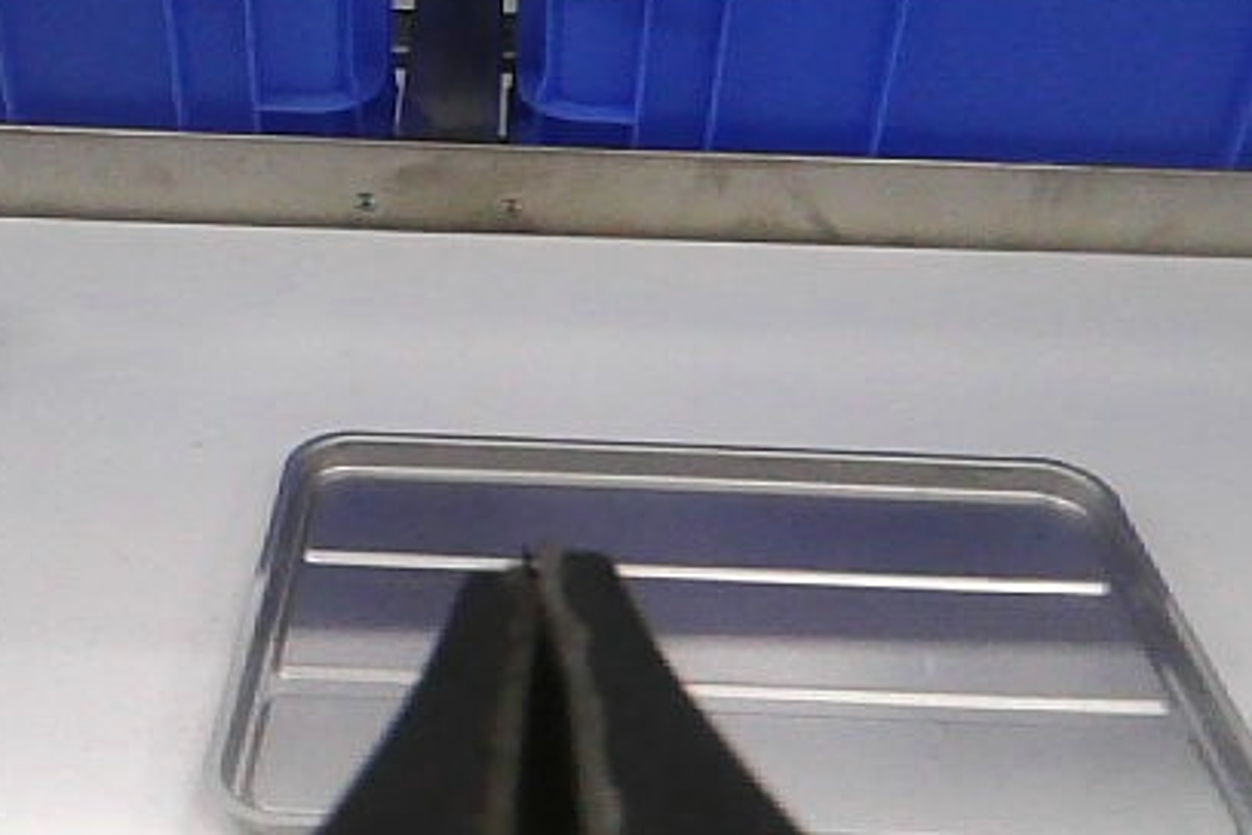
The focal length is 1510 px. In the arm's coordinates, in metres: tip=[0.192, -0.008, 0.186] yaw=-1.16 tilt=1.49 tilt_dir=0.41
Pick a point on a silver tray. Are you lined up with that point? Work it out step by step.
Silver tray: at (922, 762)
Going straight down, the gripper lands: below the picture
Gap right in the picture: about 0.090 m
Gap up in the picture: about 0.178 m
Picture right, in the arm's axes = (cos(yaw), sin(yaw)) = (cos(-1.16), sin(-1.16)) = (0.399, -0.917)
Picture up, in the arm's axes = (-sin(yaw), cos(yaw)) = (0.917, 0.399)
Move = gap right * picture right + gap up * picture up = 0.090 * (0.399, -0.917) + 0.178 * (0.917, 0.399) = (0.199, -0.012) m
Target = tip + move = (0.192, -0.008) + (0.199, -0.012) = (0.391, -0.020) m
Length of the move = sqrt(0.199^2 + (-0.012)^2) = 0.199 m
Lined up (within 0.02 m)? 0.199 >= 0.02, so no
